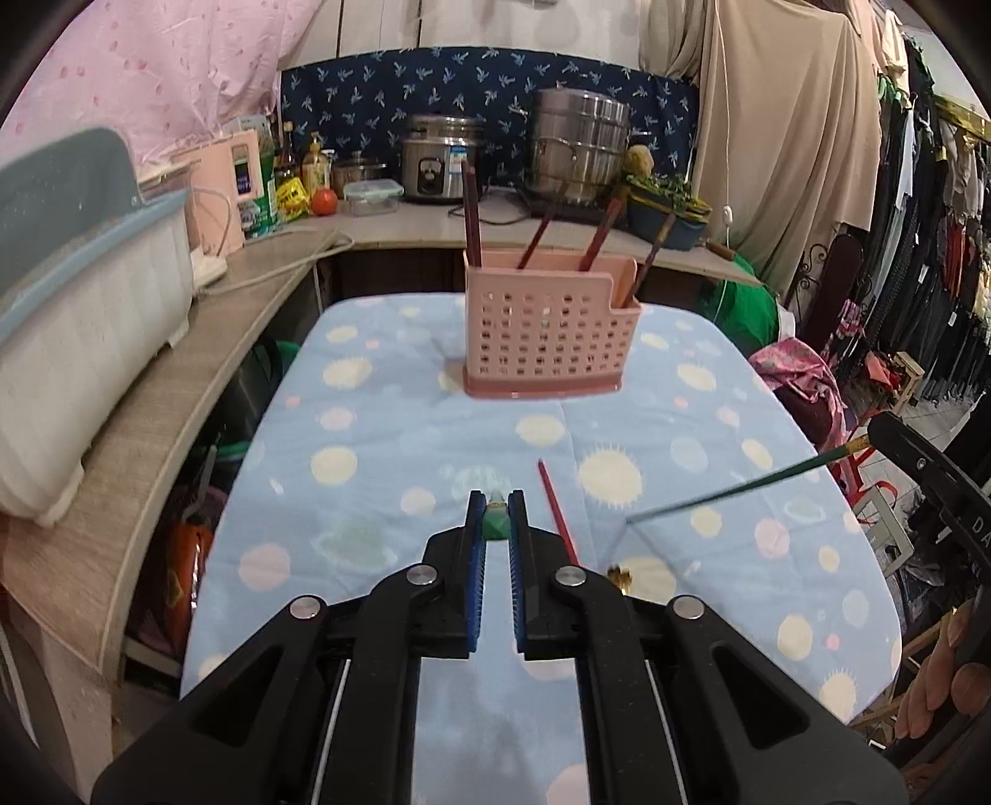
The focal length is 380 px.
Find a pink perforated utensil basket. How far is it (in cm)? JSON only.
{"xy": [545, 330], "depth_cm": 36.7}
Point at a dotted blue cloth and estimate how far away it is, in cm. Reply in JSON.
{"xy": [370, 454], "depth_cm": 34.2}
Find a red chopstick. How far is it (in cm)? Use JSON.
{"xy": [549, 487], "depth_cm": 32.7}
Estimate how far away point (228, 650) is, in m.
0.18
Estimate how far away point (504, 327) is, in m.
0.36
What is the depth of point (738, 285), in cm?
95.6
